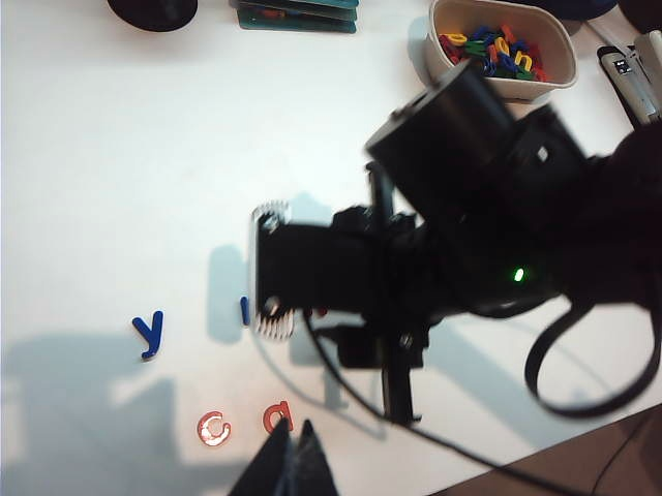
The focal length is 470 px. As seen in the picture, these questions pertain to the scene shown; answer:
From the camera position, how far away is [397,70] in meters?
0.532

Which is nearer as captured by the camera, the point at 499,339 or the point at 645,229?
the point at 645,229

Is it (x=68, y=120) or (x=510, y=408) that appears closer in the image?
(x=68, y=120)

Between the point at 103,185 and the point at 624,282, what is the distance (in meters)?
0.380

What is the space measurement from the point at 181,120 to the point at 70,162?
10.0 cm

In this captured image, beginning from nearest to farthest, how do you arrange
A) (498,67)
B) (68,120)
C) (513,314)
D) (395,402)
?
(513,314) < (395,402) < (68,120) < (498,67)

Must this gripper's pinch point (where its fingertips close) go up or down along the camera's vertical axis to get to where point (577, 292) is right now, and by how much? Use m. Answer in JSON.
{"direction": "up", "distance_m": 0.021}

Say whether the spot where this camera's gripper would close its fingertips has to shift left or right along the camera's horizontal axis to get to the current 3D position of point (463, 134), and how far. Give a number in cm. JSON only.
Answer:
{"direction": "right", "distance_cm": 5.8}

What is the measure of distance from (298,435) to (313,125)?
0.957 ft

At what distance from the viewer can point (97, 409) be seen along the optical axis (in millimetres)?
341

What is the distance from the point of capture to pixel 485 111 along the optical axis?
0.183 m

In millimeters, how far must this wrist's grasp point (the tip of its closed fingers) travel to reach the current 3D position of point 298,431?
302

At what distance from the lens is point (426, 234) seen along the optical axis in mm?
248

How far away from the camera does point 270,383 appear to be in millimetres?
381

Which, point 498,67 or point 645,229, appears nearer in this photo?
point 645,229

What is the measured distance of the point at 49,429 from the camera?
32.9 cm

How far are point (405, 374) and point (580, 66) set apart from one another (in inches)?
21.70

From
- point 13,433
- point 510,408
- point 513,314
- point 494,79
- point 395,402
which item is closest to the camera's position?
point 513,314

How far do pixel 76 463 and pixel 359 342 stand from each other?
0.219 m

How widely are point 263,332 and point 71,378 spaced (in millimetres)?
191

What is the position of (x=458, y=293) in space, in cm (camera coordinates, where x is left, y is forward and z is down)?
(-5.9, 23.4, 2.2)

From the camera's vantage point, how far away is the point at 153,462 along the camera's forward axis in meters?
0.341

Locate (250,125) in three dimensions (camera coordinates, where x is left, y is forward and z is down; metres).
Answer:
(0.086, 0.454, -0.120)

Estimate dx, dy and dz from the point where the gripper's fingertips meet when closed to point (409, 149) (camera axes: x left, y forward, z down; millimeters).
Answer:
(-38, 101, -80)

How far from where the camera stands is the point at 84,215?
38.2cm

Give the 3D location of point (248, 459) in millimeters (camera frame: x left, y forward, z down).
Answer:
(69, 359, 160)

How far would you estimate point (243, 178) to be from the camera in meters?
0.434
